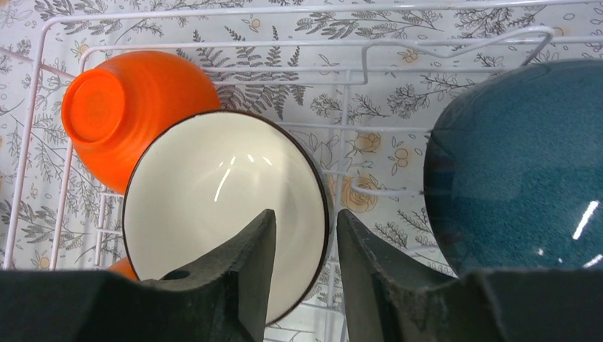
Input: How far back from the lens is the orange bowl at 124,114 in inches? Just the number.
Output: 7.4
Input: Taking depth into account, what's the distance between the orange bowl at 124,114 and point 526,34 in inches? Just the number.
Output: 10.6
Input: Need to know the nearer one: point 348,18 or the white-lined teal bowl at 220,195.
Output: white-lined teal bowl at 220,195
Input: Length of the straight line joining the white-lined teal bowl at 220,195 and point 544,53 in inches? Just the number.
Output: 9.2
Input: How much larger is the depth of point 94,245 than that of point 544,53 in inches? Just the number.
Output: 2.8
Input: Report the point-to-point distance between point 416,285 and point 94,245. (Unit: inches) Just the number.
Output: 12.0
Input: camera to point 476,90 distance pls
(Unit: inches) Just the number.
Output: 5.8
